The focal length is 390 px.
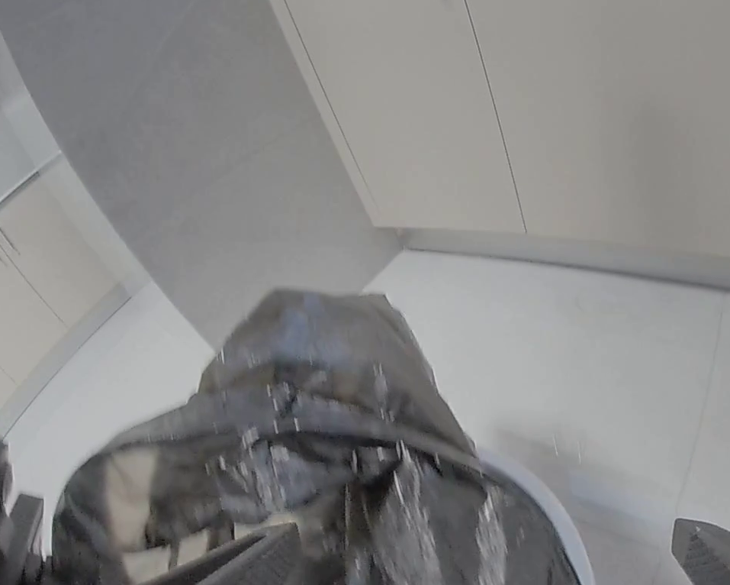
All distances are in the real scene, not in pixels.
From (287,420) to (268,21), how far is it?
33.39 inches

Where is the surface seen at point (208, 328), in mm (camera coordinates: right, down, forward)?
(-302, 64, 763)

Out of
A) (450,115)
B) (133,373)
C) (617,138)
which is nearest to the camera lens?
(617,138)

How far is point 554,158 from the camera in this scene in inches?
21.46

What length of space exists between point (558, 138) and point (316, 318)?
0.51m

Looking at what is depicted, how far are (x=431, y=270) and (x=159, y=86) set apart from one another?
26.37 inches

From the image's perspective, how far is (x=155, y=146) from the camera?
653mm

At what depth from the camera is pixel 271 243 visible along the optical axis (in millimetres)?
828

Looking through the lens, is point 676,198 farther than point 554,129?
No

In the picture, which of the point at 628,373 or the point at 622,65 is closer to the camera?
the point at 622,65

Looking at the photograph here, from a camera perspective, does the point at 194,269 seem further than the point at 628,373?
Yes

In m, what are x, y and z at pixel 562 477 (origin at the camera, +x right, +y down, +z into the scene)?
(0.241, 0.235, 0.422)

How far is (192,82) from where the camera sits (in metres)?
0.67

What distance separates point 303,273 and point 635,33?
2.434ft

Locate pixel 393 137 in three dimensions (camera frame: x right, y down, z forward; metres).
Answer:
(0.047, -0.300, 0.751)

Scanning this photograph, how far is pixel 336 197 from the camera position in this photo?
91.5cm

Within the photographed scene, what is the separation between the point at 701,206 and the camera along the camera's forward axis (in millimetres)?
411

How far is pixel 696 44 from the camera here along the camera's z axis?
305mm

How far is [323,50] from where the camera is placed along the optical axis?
0.72 m

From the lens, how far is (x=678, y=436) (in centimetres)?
37.3

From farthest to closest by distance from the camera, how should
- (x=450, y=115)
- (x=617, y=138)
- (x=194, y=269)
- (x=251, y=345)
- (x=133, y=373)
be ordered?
(x=133, y=373), (x=194, y=269), (x=450, y=115), (x=617, y=138), (x=251, y=345)

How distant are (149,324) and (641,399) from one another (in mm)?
1635

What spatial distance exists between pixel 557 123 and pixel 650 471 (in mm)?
496
